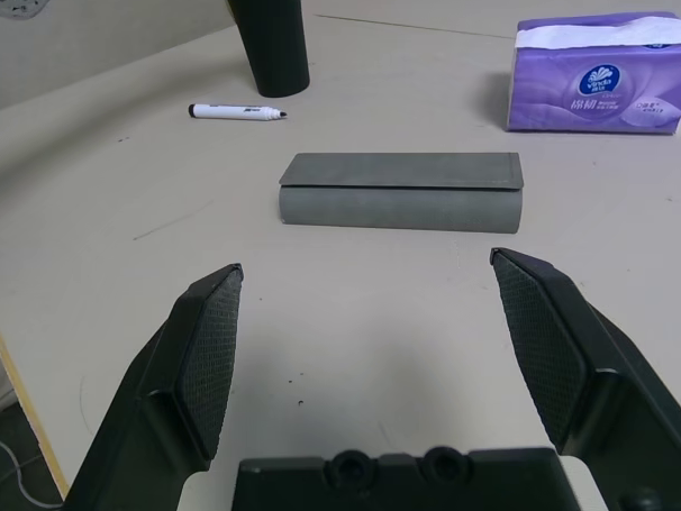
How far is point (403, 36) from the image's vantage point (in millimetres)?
591

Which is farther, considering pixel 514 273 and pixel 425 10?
pixel 425 10

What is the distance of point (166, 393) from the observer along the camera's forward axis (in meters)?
0.080

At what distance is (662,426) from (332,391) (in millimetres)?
154

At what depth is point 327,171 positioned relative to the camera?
29.5cm

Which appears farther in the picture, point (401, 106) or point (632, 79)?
point (401, 106)

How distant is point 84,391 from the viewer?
0.720 ft

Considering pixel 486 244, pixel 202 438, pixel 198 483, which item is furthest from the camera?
pixel 486 244

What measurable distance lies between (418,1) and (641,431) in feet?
2.571

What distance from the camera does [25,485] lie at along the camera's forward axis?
974mm

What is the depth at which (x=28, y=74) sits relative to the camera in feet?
3.023

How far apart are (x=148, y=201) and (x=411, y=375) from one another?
0.256 m

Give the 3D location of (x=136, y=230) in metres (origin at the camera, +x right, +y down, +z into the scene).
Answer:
(-0.151, -0.018, 0.323)

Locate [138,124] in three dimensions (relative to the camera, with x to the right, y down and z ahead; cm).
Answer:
(-22.1, -14.4, 47.3)

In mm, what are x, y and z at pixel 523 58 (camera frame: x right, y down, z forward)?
(133, -143, 318)

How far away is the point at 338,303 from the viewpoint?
0.250 meters

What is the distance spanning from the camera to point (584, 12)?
557mm

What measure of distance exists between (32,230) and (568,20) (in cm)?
45.0

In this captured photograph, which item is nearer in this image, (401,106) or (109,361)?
(109,361)

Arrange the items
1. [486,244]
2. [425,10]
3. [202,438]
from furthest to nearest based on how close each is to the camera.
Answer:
[425,10] > [486,244] > [202,438]

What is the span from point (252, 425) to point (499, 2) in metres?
0.696

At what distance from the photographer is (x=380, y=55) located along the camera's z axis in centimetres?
54.5

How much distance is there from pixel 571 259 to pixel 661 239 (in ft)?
0.184
